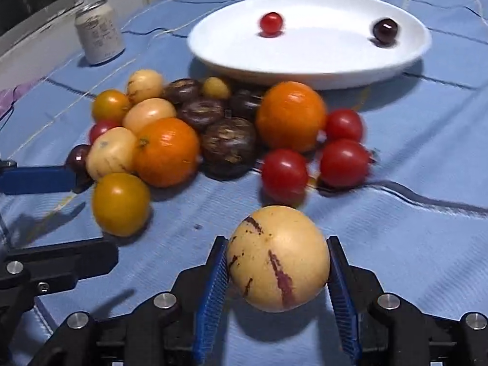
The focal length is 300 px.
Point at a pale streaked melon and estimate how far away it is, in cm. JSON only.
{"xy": [278, 259], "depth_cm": 9.7}
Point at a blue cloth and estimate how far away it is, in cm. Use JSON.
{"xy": [472, 178], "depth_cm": 17.4}
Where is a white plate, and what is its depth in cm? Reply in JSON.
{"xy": [311, 71], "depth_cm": 20.6}
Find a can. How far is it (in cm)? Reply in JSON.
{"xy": [100, 32], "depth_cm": 34.1}
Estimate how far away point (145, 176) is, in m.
0.175
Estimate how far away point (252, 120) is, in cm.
21.5
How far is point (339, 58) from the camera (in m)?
0.284
